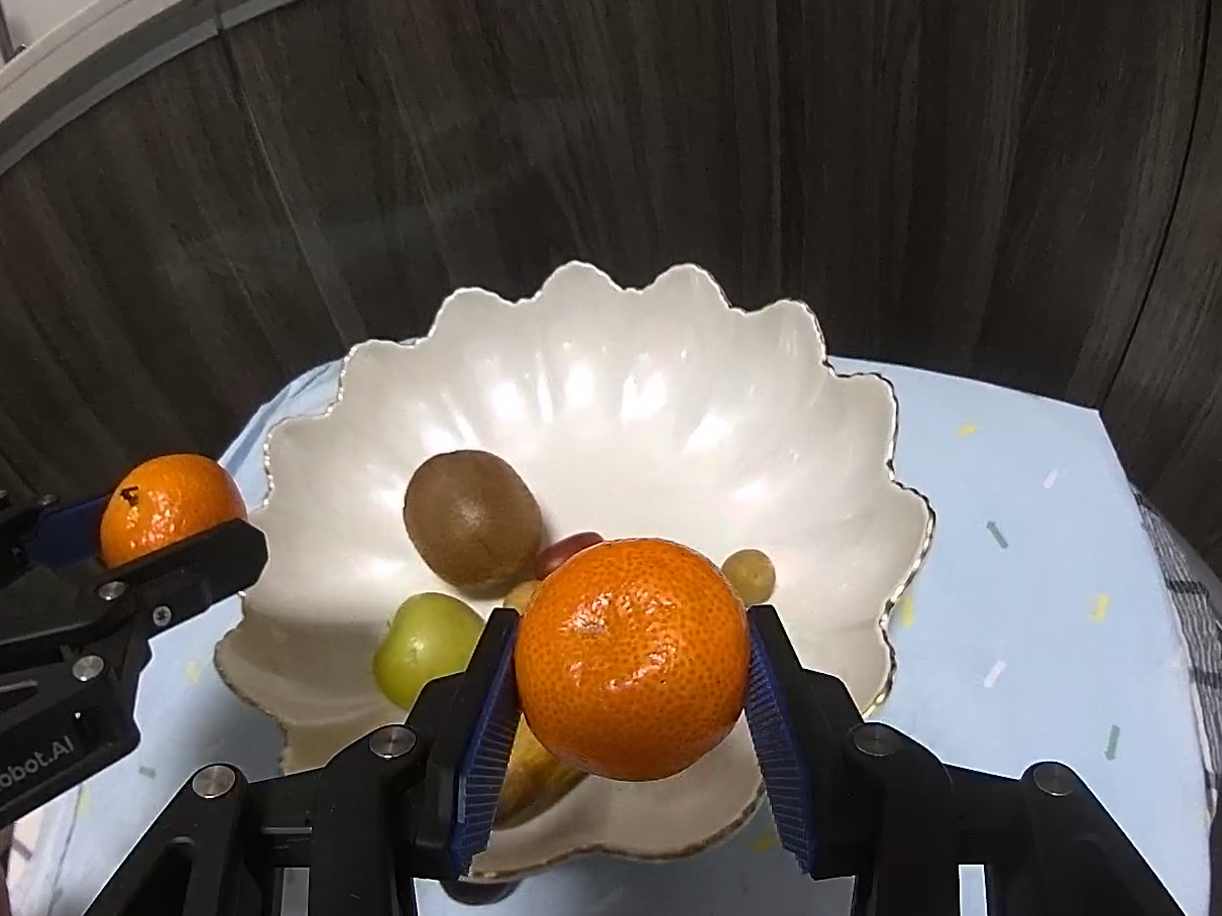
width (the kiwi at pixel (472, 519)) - 2.0 in
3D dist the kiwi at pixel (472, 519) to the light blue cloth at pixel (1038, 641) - 9.6 in
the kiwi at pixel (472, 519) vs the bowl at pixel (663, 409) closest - the kiwi
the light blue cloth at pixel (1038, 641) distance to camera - 8.5 in
